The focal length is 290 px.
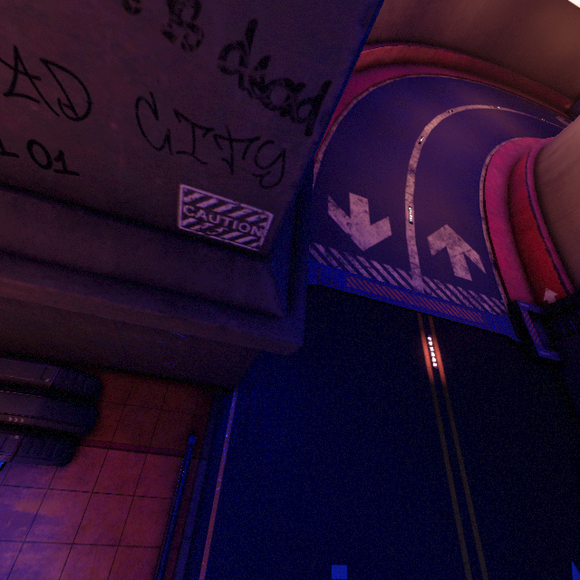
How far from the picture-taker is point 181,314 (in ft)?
10.9

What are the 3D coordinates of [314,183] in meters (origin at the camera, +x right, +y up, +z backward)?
(1.07, 4.59, -12.51)

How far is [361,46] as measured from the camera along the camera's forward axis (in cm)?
173

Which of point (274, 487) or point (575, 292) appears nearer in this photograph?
point (274, 487)

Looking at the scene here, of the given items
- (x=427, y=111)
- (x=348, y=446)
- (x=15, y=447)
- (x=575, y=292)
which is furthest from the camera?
(x=427, y=111)

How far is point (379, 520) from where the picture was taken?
6652 mm

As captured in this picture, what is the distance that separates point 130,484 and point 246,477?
2.22 m

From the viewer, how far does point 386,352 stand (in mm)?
9156

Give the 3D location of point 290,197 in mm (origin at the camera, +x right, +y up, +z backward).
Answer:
(4, 850, -2652)

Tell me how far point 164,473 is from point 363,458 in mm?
4628

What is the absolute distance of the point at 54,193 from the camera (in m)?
2.85

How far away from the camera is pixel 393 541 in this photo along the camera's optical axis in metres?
6.53

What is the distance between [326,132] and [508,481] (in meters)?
15.6

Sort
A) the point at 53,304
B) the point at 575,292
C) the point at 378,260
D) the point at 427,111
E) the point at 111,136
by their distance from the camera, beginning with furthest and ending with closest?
the point at 427,111 → the point at 575,292 → the point at 378,260 → the point at 53,304 → the point at 111,136

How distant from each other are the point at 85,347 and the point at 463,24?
131 feet

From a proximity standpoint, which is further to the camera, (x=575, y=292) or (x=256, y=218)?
(x=575, y=292)

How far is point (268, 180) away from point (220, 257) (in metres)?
1.17

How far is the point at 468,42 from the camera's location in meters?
29.8

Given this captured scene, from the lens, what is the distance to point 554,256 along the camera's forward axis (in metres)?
13.3

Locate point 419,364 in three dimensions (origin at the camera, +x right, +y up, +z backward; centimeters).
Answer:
(415, -240, -933)

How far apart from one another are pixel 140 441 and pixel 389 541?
5.88 metres

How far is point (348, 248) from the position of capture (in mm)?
11070

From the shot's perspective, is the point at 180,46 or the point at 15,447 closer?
the point at 180,46
